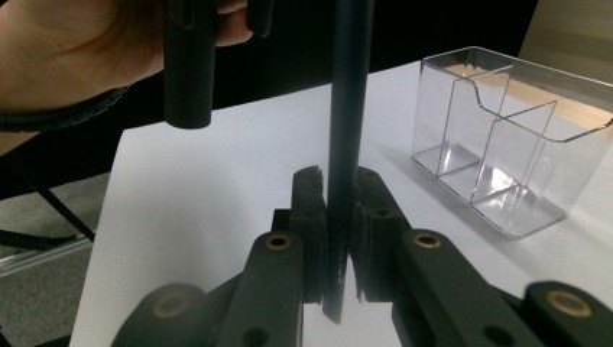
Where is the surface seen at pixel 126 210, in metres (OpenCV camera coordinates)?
(-0.173, 0.036, 0.301)

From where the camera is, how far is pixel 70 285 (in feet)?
3.598

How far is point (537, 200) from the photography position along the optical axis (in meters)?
0.209

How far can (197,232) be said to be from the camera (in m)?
0.270

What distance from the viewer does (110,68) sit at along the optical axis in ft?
0.522

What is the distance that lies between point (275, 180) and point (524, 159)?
20.7 cm

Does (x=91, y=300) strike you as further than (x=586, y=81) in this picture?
Yes

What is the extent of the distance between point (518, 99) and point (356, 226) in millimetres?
235

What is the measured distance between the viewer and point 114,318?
21.3cm

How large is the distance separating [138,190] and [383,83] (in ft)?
1.201

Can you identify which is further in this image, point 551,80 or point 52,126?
point 551,80

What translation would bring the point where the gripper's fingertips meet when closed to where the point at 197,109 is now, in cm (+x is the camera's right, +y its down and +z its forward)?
(-6.2, -3.8, 4.2)

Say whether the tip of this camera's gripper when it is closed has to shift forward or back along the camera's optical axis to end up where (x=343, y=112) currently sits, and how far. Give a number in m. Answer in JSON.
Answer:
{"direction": "back", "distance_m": 0.047}

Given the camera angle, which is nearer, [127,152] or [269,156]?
[269,156]

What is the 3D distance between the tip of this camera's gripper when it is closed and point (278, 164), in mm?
230

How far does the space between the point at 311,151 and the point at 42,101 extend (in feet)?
0.767

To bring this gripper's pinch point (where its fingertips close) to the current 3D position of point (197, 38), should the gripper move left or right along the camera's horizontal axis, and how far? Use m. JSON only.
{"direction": "left", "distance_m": 0.057}

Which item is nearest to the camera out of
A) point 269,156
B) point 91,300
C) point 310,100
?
point 91,300

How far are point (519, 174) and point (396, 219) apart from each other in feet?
0.592

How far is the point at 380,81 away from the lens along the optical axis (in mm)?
487

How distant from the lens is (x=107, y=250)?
262 mm

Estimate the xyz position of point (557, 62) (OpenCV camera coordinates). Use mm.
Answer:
(1000, -438, 1240)

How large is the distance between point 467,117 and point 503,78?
0.181ft

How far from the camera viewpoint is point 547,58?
1.263 m

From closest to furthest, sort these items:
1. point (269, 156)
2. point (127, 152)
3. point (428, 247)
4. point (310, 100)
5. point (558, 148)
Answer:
1. point (428, 247)
2. point (558, 148)
3. point (269, 156)
4. point (127, 152)
5. point (310, 100)

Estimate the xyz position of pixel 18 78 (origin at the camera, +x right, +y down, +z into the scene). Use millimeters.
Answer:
(-149, -49, 161)

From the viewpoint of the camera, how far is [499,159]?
0.217 metres
